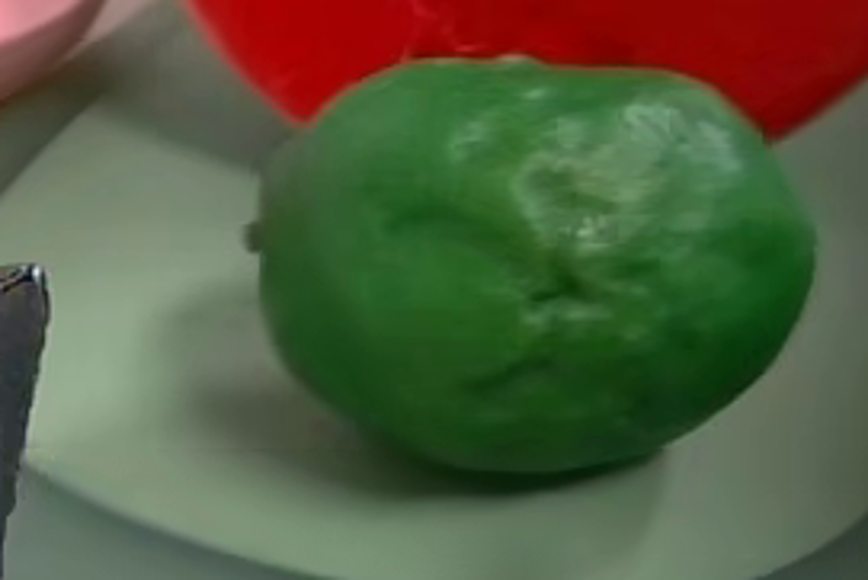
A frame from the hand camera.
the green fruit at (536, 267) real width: 7 cm
